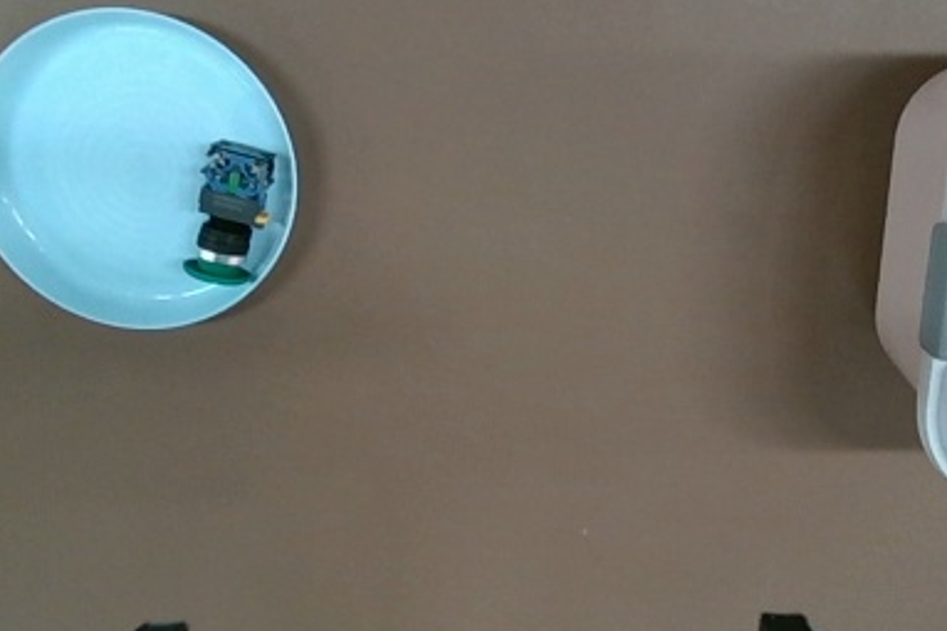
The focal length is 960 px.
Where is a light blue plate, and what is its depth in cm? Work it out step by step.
Position in the image: (97, 115)
Opposite edges: (22, 277), (239, 60)
Span in pixels = sqrt((239 - 22)^2 + (277 - 60)^2) = 307 px
Real span: about 18.1 cm
Depth = focal length * real span / span in pixels = 960 * 18.1 / 307 = 56.6 cm
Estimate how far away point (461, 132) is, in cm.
56.0
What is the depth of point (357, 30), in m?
0.540
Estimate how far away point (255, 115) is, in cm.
54.6
